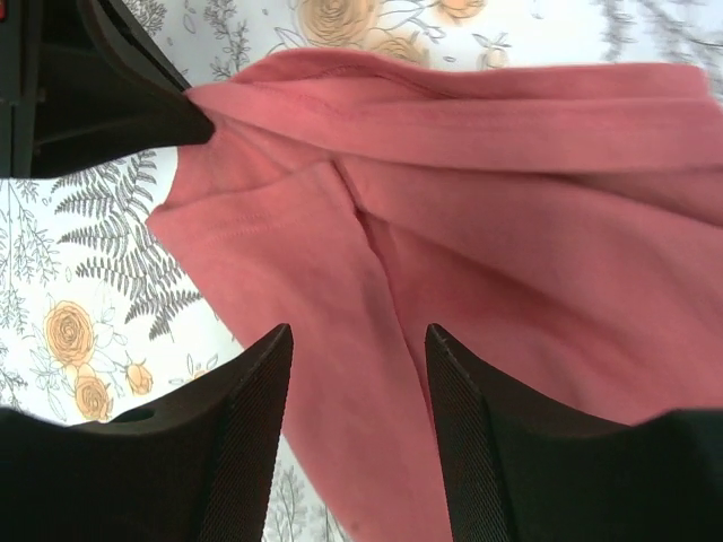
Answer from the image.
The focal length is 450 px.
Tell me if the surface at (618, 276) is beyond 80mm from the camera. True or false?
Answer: true
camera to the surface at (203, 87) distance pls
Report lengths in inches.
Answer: 7.2in
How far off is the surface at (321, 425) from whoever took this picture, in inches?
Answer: 8.0in
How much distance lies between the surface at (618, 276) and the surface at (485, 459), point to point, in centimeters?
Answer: 12.1cm
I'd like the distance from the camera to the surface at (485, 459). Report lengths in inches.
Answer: 3.0in
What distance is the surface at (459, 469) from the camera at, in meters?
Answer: 0.096m
